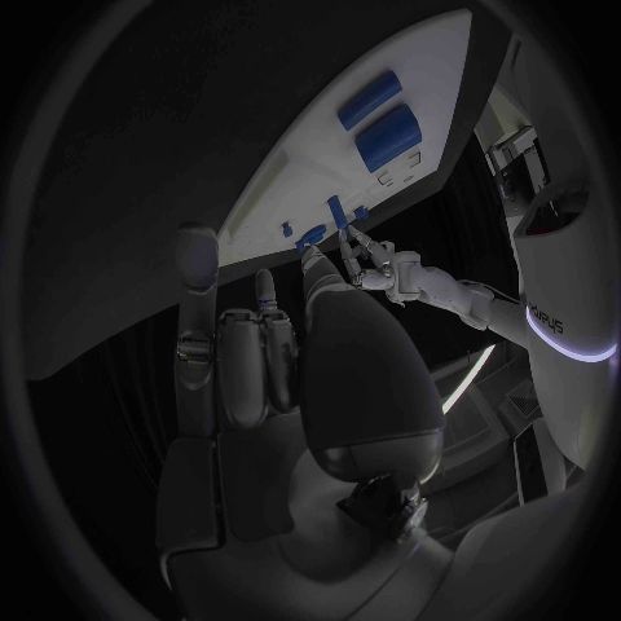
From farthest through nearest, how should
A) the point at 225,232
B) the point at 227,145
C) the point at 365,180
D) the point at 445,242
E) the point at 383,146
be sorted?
the point at 445,242 → the point at 365,180 → the point at 225,232 → the point at 383,146 → the point at 227,145

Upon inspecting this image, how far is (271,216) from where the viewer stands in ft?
0.599

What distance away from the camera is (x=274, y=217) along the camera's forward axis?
191mm

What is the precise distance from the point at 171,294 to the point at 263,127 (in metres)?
0.275

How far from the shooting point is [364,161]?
0.127m

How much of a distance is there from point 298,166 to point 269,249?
22.5 centimetres

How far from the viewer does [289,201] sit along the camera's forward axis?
17.1 centimetres

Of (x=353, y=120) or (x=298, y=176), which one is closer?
(x=353, y=120)

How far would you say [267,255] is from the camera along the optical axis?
381mm

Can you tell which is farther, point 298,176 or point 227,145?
point 298,176

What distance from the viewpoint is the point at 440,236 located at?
1.070 m

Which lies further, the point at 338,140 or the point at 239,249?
the point at 239,249

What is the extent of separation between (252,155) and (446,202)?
1493 mm

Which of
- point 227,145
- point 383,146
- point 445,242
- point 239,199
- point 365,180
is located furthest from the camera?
point 445,242

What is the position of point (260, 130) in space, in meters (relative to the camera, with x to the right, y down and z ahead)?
(-0.029, -0.093, 0.088)

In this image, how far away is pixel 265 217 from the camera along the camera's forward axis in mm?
180

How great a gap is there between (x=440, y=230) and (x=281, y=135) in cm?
147.8

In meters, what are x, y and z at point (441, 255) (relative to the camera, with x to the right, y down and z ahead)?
(1.080, -0.344, 1.113)

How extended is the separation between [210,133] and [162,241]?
4.19 inches

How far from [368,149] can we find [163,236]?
0.195 metres

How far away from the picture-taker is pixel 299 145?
0.112 meters

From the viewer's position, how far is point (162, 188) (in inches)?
3.29

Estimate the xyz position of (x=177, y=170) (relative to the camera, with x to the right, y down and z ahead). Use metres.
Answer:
(-0.082, -0.072, 0.080)
